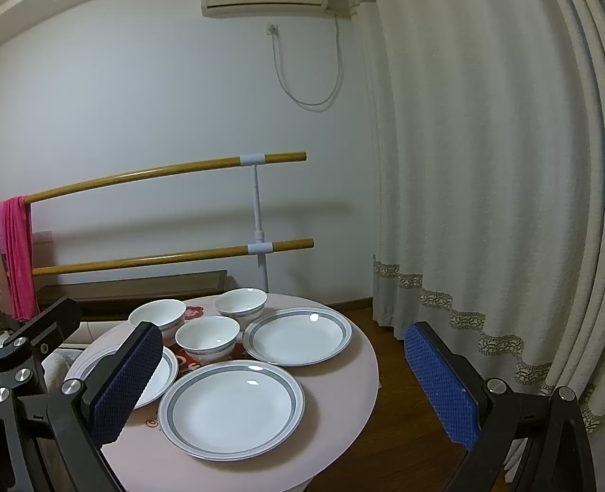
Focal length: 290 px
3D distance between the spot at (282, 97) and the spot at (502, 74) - 53.3 inches.
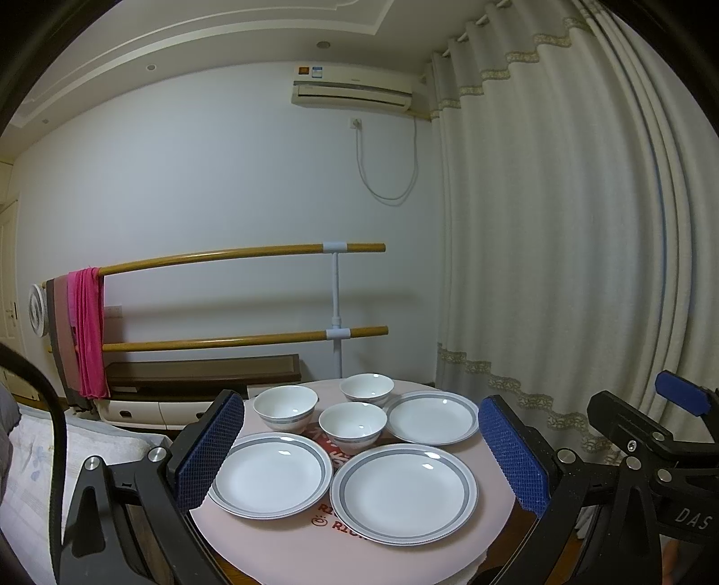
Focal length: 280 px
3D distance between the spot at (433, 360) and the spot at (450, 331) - 20.4 inches.
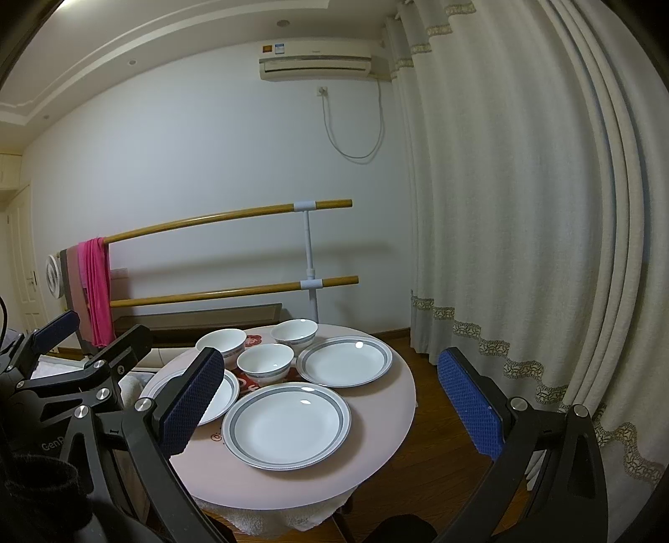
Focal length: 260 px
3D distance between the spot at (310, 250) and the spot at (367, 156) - 32.8 inches.
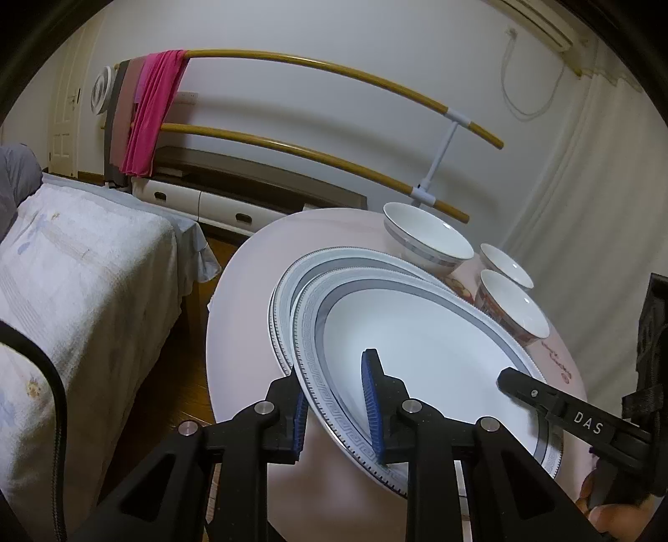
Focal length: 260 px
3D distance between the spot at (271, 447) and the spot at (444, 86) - 67.0 inches.
